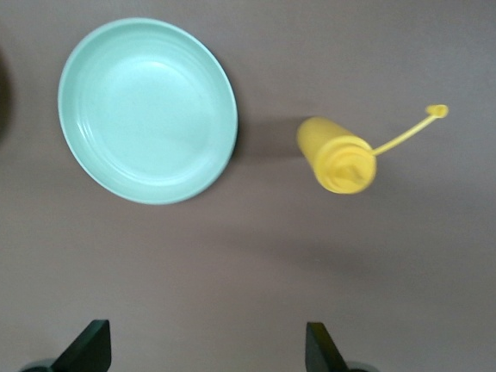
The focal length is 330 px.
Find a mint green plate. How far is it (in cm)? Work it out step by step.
Location: (146, 101)
Edge pixels: (148, 19), (148, 202)
Size in pixels = 202 - 19 = 183 px
True size ≈ 20.0 cm
Depth = focal length · true size / size in pixels = 330 · 20.0 / 183 = 36.1 cm
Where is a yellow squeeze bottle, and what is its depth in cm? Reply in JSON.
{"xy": [341, 158], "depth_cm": 25.5}
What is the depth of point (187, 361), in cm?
52.7
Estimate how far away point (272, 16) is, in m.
0.35
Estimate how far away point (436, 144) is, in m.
0.39
